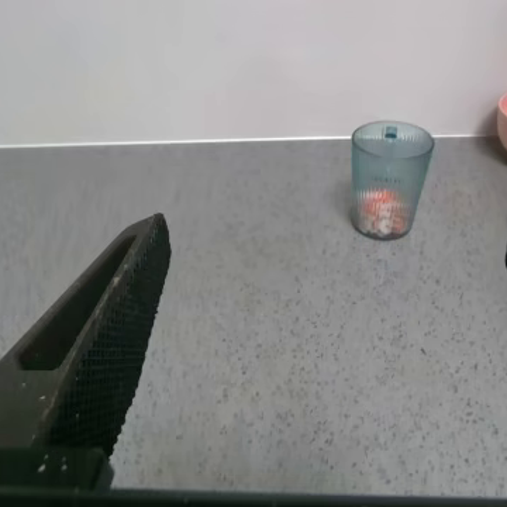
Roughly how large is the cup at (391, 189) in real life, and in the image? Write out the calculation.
Physical size ≈ 12.9 cm
Edge pixels: (391, 238), (393, 121)
Apparent size = √((393 − 391)² + (238 − 121)²) = 117 px
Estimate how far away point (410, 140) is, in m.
0.499
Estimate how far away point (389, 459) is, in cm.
32.7
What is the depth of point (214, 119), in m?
0.680
